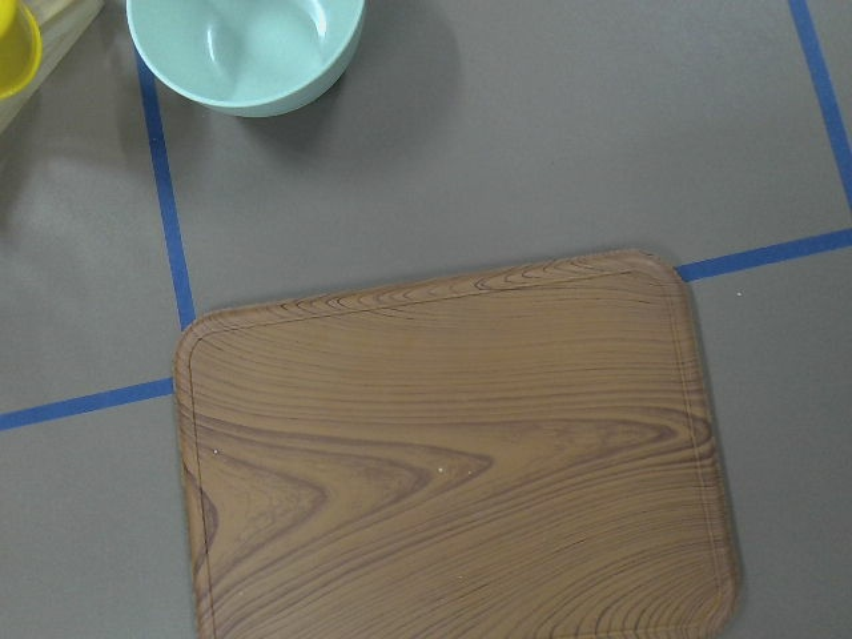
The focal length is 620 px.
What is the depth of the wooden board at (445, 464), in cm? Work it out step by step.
Real size ≈ 29.7 cm
Edge pixels: (185, 490), (712, 439)
Size in the image = sqrt((712 - 185)^2 + (490 - 439)^2) = 529 px
Distance = focal length * real size / size in the image = 620 * 29.7 / 529 = 34.8 cm
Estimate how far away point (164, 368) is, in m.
0.375
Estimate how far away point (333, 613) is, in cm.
34.3
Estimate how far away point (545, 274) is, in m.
0.351
